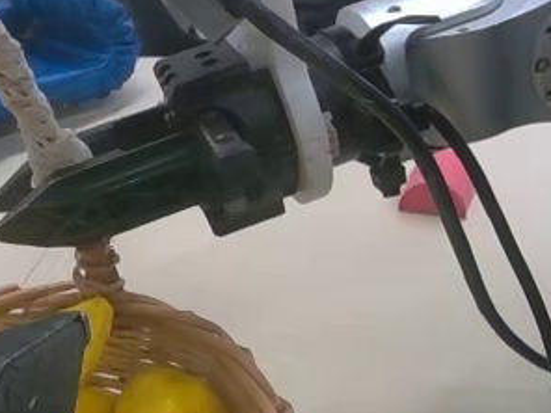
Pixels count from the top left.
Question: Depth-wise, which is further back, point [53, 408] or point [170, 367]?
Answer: point [170, 367]

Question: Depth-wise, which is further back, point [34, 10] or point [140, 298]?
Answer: point [34, 10]

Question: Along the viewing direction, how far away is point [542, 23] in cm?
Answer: 25 cm

